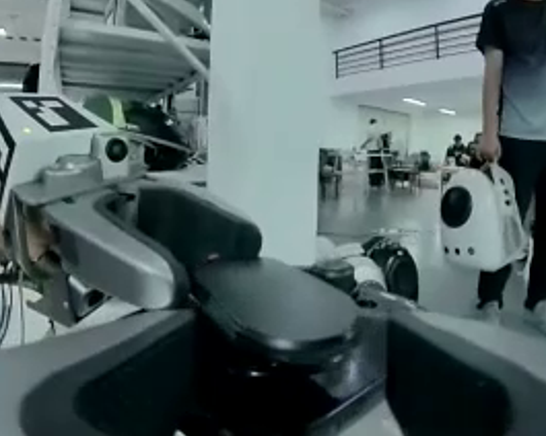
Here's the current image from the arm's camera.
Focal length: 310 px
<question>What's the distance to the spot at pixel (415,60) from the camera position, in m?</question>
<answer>I'd estimate 5.626 m.</answer>
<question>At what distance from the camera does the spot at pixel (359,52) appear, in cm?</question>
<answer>It's 663.7 cm away.</answer>
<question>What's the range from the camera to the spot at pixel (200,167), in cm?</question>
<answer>Close to 99.9 cm.</answer>
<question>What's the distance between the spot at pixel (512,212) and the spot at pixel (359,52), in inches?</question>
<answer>It comes to 272.4 in.</answer>
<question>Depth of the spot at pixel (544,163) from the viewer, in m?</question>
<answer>About 1.037 m from the camera.</answer>
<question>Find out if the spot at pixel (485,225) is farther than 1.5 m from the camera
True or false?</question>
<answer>False.</answer>
